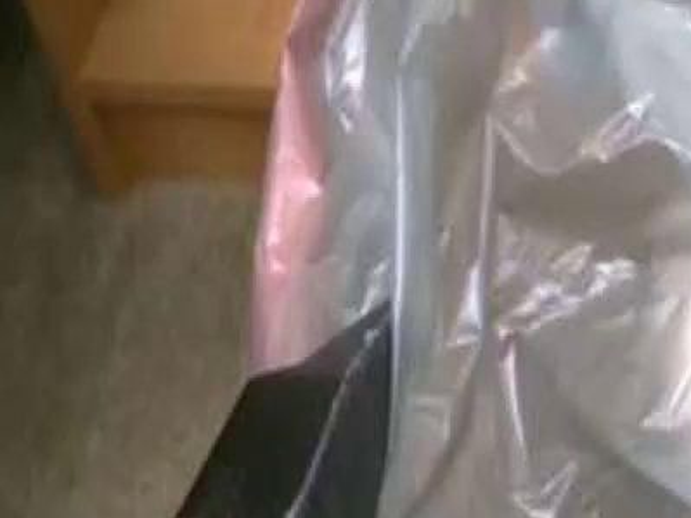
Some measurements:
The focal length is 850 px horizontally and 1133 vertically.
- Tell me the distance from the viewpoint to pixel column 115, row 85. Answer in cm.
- 47.8 cm
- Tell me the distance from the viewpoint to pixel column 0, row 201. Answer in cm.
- 53.1 cm
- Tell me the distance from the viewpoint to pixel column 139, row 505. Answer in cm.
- 42.6 cm
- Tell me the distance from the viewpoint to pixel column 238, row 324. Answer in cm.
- 46.7 cm
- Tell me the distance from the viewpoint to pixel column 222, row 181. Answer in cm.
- 51.4 cm
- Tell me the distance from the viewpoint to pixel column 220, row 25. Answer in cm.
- 48.4 cm
